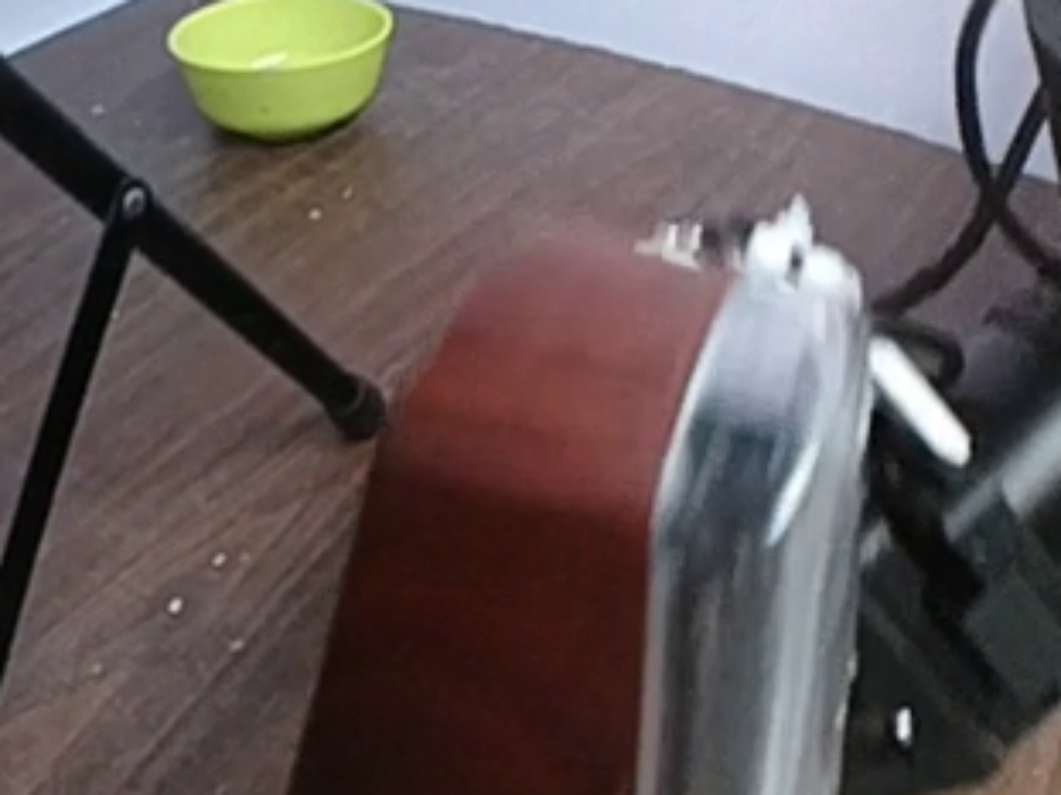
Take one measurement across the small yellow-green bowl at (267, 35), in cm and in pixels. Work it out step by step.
Real size ≈ 9.8 cm
Edge pixels: (182, 66), (383, 66)
Size in the image = 383 − 182 = 201 px
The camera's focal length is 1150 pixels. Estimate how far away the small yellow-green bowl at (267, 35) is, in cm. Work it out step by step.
Depth = focal length × real size ÷ size in the image = 1150 × 9.8 ÷ 201 = 56.1 cm
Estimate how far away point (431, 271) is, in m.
0.47
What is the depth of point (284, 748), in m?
0.30
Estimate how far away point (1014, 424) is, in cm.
20.8
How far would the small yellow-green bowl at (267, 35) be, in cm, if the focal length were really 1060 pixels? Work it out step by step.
Depth = focal length × real size ÷ size in the image = 1060 × 9.8 ÷ 201 = 51.7 cm
